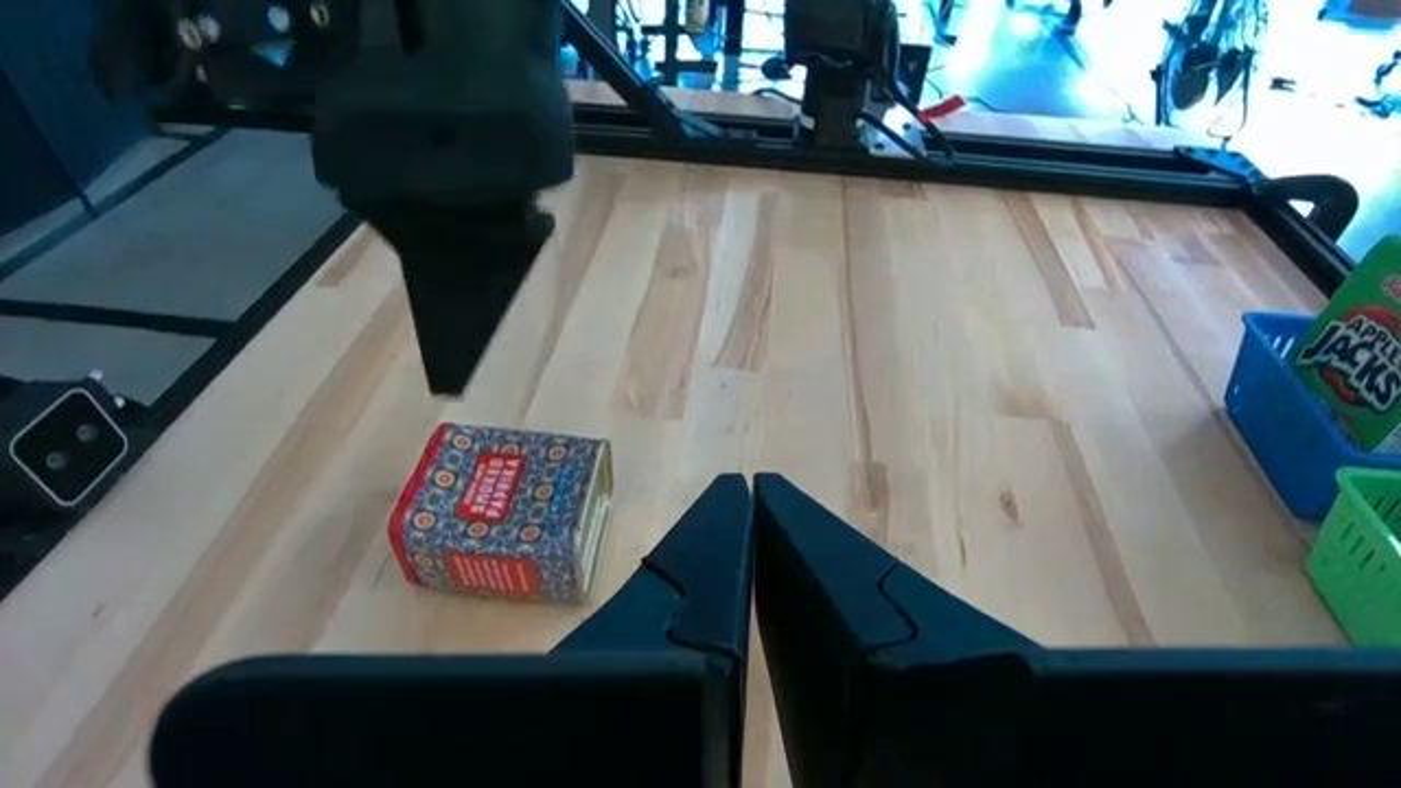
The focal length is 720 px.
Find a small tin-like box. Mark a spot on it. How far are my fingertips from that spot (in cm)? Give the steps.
Where the fingertips would meet: at (766, 511), depth ≈ 10.9 cm
Small tin-like box: at (498, 517), depth ≈ 29.5 cm
Forward = object depth - fingertip depth = 29.5 - 10.9 = 18.6 cm
Right of the fingertips ≈ -9.3 cm
Down from the fingertips ≈ 3.4 cm
Distance = √(forward² + right² + down²) = √(18.6² + (-9.3)² + 3.4²) = 21.1 cm
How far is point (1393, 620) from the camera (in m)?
0.285
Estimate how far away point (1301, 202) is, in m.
0.586
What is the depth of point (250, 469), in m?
0.360
